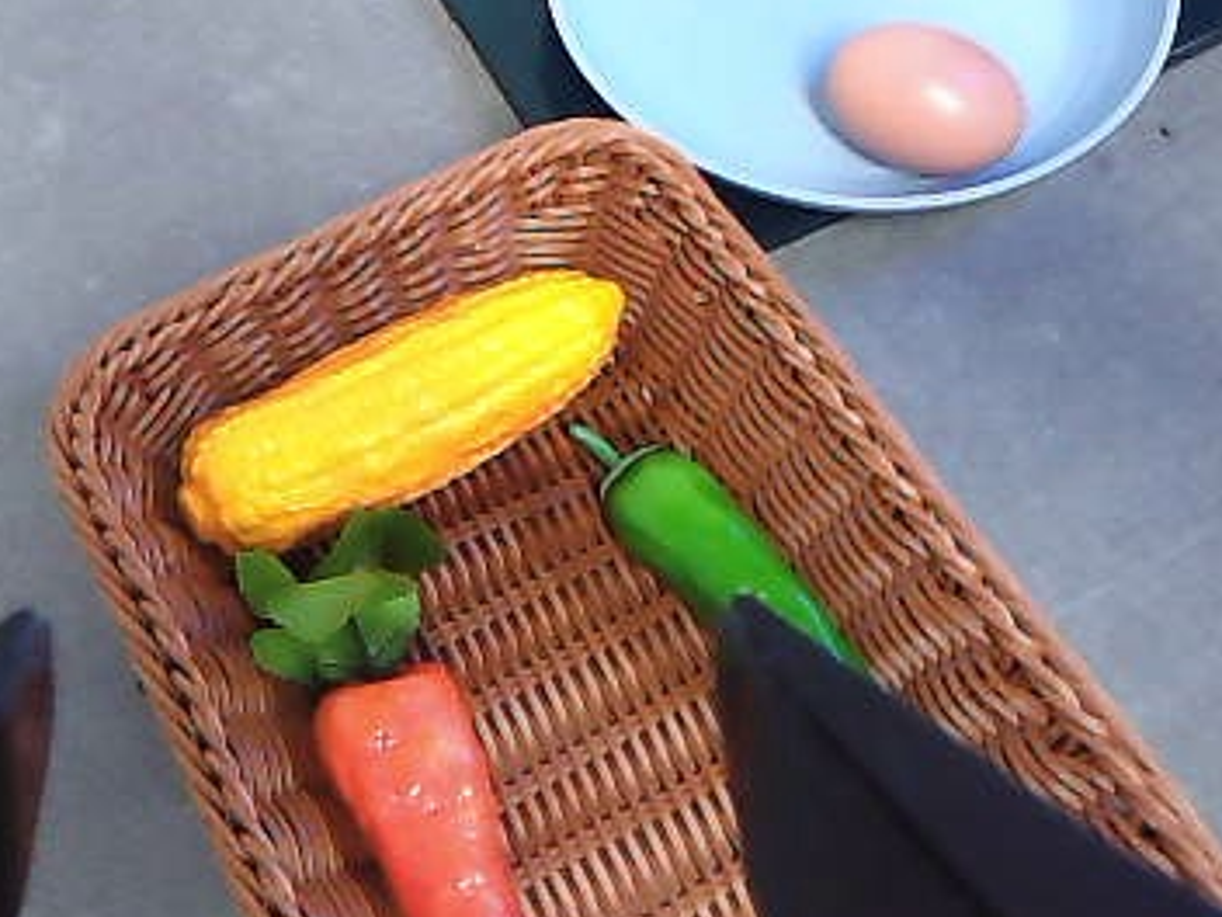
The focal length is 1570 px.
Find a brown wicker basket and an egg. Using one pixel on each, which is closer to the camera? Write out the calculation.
Brown wicker basket: at (112, 481), depth ≈ 42.5 cm
Egg: at (921, 98), depth ≈ 48.5 cm
Compare the depths: 42.5 < 48.5
Closer to the camera: brown wicker basket
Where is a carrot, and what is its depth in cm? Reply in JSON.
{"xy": [453, 859], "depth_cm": 38.4}
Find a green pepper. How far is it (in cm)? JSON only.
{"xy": [713, 540], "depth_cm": 41.9}
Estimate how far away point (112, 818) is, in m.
0.440
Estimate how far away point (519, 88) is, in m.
0.551
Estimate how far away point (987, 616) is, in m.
0.386
